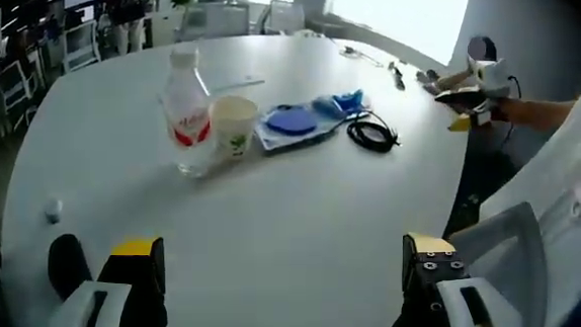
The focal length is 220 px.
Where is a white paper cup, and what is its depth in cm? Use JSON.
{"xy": [235, 113], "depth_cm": 32.1}
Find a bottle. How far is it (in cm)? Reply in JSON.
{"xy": [186, 95], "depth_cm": 21.5}
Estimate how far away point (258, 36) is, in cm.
109.5
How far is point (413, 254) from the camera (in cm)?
7.8
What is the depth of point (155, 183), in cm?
27.1
